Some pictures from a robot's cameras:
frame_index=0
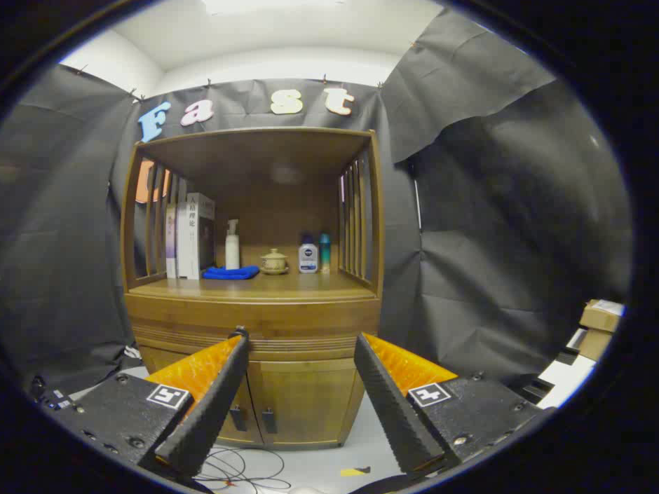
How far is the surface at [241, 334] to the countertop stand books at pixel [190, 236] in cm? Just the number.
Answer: 35.8
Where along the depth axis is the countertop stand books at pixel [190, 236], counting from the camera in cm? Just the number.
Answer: 52.9
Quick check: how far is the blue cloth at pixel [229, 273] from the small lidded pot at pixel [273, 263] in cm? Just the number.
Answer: 14.0
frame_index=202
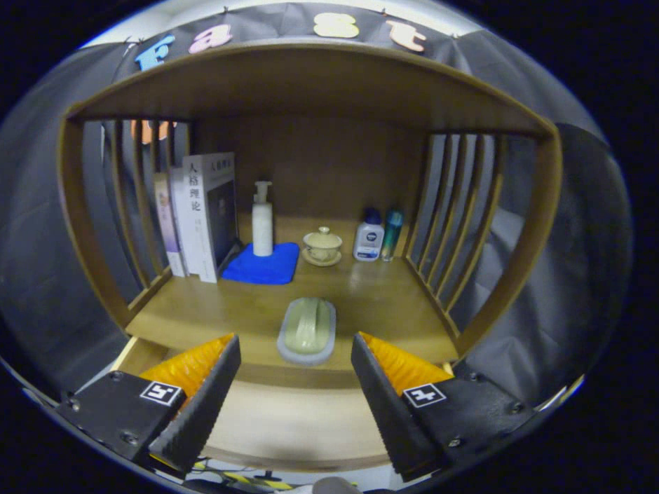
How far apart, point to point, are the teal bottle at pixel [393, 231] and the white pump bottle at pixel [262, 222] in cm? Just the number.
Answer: 30.0
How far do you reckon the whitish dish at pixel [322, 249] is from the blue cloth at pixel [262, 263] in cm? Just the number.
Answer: 13.2
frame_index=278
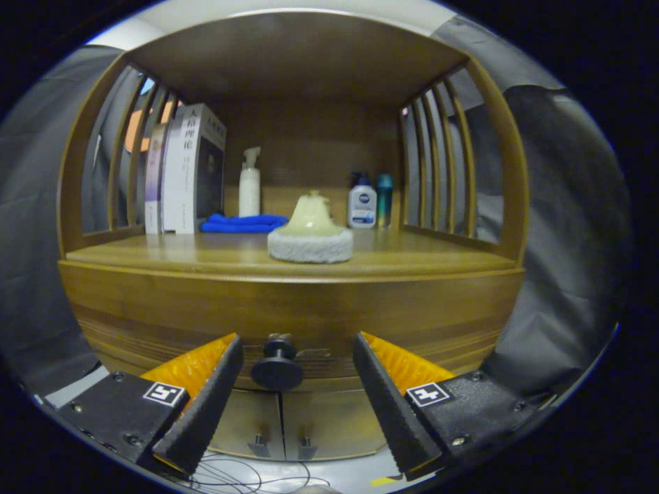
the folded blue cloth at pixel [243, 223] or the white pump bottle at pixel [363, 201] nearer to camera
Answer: folded blue cloth
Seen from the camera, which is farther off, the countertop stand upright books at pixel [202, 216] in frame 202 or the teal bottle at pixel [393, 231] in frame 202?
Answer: teal bottle
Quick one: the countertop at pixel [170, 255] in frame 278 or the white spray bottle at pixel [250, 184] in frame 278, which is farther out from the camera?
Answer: white spray bottle
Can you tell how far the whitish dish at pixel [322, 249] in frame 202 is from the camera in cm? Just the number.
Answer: 46.7
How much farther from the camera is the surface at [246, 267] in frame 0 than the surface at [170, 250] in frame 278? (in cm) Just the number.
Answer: 41.0
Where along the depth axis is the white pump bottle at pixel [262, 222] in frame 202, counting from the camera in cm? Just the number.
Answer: 46.7
